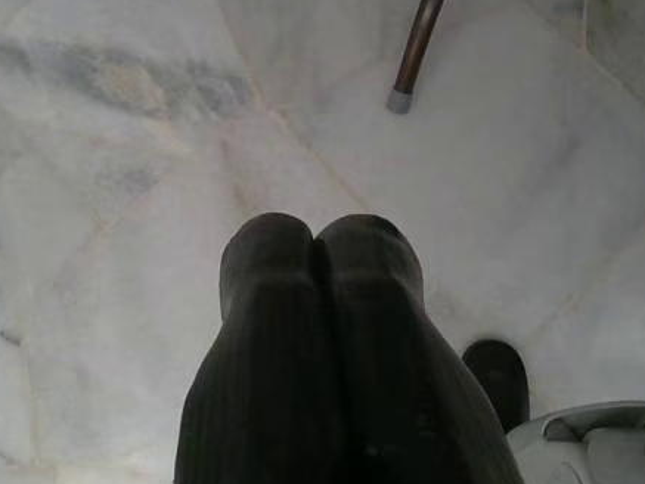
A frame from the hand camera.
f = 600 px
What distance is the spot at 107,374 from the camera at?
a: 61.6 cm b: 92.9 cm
a

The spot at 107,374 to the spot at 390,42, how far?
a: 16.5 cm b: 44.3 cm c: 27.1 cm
b

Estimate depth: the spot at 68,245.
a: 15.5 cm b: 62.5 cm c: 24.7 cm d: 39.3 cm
b

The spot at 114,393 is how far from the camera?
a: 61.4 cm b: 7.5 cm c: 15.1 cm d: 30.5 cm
a

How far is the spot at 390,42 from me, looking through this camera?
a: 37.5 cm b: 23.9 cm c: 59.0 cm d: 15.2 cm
c

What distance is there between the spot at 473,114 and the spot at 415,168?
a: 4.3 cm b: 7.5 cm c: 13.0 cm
b

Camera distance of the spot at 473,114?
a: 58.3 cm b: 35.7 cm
a

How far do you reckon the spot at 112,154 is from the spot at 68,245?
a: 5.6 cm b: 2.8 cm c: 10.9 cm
c

